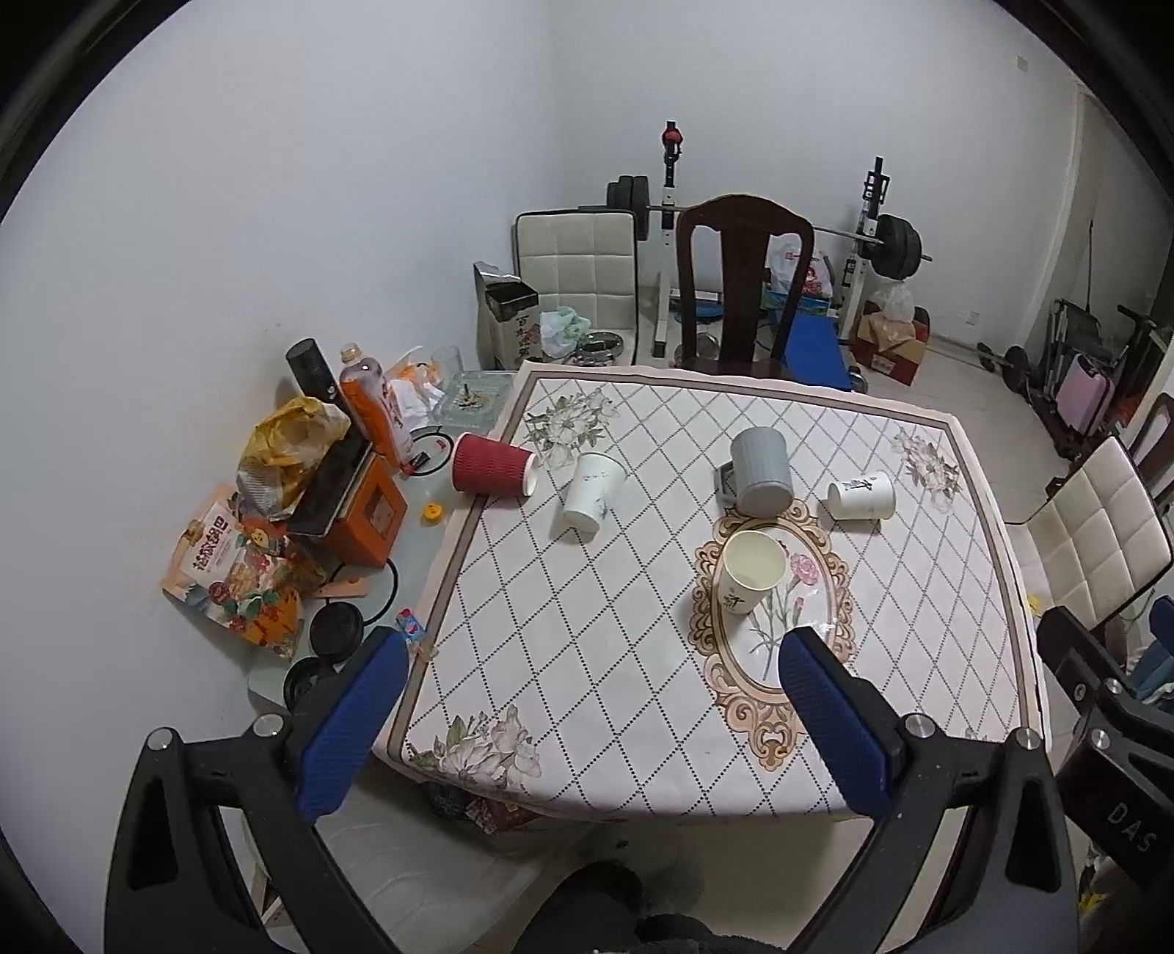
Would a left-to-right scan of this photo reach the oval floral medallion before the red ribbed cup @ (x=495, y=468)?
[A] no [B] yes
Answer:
A
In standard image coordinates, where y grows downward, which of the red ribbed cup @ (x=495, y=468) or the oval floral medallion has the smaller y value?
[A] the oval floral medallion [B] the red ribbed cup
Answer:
B
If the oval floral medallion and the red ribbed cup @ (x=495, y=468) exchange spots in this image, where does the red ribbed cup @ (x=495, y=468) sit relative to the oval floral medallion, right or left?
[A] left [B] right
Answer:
B
